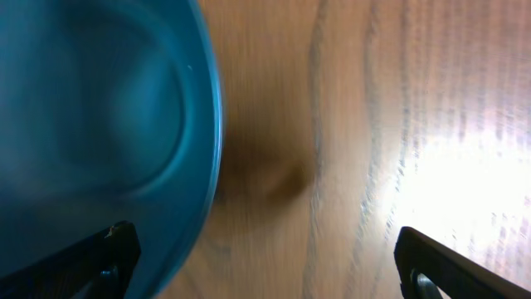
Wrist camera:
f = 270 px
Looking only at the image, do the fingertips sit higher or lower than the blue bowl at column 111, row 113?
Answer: The fingertips are lower in the image.
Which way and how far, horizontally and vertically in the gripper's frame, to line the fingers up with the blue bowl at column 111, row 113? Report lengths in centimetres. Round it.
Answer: Go 8 centimetres left and 3 centimetres up.
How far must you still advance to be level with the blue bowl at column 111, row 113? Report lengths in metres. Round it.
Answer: About 0.07 metres along the axis.
